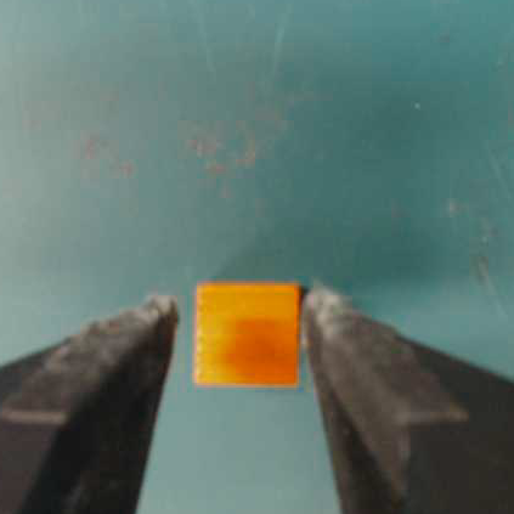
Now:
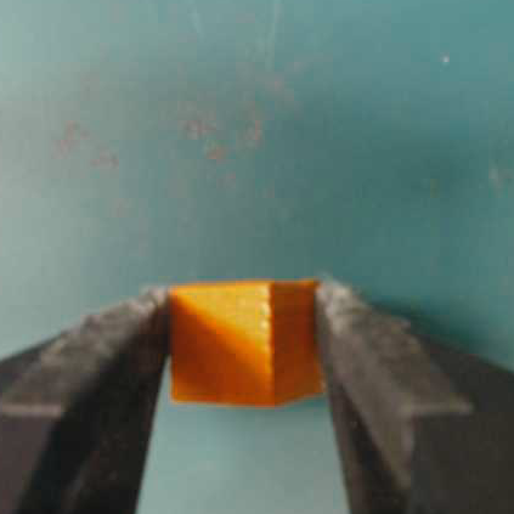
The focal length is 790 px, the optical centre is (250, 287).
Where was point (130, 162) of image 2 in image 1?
[143, 172]
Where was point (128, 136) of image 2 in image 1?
[142, 150]
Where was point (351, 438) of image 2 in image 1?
on the gripper
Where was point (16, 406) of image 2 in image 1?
on the gripper
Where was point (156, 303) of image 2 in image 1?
moved
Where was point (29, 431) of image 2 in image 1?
on the gripper
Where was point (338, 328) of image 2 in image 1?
moved
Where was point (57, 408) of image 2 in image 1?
on the gripper
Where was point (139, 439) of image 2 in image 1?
on the gripper
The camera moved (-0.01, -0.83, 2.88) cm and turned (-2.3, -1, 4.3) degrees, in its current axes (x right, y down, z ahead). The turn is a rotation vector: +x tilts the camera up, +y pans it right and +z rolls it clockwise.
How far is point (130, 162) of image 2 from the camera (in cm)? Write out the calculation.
Match in image 1: (143, 172)
Lens distortion: small
With the camera's turn undone = (143, 172) rotated by (2.3, 1, -4.3) degrees = (147, 148)
Shift in x = 147 - 130 = 17 px
Pixels from centre = 147 - 250 = -103 px
Depth = (focal length * move right - pixels from centre * move ahead) / shift = (790 * (-0.01) - (-103) * 2.88) / 17 = (-7.9 - (-296.64)) / 17 = 288.74 / 17 = 17.0 cm
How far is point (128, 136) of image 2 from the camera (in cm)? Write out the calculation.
Match in image 1: (142, 150)
Lens distortion: small
With the camera's turn undone = (142, 150) rotated by (2.3, 1, -4.3) degrees = (144, 126)
Shift in x = 144 - 128 = 16 px
Pixels from centre = 144 - 250 = -106 px
Depth = (focal length * move right - pixels from centre * move ahead) / shift = (790 * (-0.01) - (-106) * 2.88) / 16 = (-7.9 - (-305.28)) / 16 = 297.38 / 16 = 18.6 cm
